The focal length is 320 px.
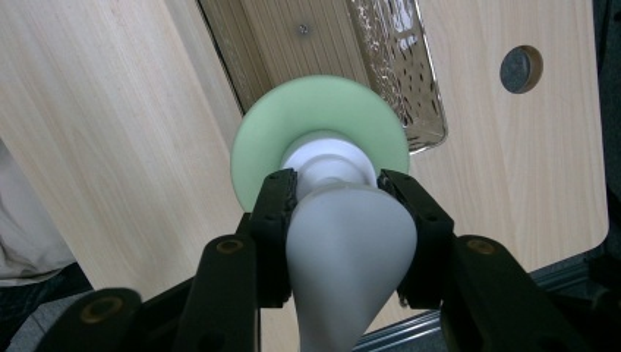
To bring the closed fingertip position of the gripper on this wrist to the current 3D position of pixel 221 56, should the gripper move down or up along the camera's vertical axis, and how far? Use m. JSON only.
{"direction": "up", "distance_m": 0.095}

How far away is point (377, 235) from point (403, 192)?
23 millimetres

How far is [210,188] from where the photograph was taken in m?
0.330

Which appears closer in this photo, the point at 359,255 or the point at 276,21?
the point at 359,255

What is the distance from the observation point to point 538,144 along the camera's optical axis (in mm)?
362

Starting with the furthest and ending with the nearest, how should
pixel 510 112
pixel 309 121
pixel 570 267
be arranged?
pixel 570 267, pixel 510 112, pixel 309 121

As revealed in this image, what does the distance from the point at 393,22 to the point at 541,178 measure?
25.8cm

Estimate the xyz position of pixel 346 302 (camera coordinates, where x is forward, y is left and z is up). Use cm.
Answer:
(7.7, -0.9, -3.1)

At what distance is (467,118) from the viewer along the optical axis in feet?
1.129

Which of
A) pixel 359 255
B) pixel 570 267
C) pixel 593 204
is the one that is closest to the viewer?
pixel 359 255

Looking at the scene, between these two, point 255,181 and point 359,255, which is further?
point 255,181

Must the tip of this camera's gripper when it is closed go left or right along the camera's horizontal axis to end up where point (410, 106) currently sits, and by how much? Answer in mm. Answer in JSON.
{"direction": "right", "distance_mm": 91}

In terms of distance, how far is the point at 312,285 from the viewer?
7.7 cm

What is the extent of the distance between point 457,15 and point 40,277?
57.4 cm

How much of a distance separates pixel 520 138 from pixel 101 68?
0.440m

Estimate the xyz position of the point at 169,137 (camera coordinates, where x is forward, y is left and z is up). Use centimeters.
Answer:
(31.3, 13.8, 3.9)

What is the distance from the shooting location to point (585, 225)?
0.396 m

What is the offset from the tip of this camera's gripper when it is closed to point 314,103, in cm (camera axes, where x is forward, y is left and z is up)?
(5.0, 0.7, 4.6)

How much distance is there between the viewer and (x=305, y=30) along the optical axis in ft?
0.988

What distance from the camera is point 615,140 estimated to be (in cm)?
110.9

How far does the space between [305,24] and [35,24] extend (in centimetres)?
23.7

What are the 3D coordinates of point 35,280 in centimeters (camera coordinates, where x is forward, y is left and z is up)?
(39.0, 33.8, -12.9)

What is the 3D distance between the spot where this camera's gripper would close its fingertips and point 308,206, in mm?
38

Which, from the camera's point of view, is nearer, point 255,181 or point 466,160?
point 255,181

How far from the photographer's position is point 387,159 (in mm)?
178

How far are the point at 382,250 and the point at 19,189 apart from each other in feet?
1.440

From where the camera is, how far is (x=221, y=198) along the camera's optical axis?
0.334 meters
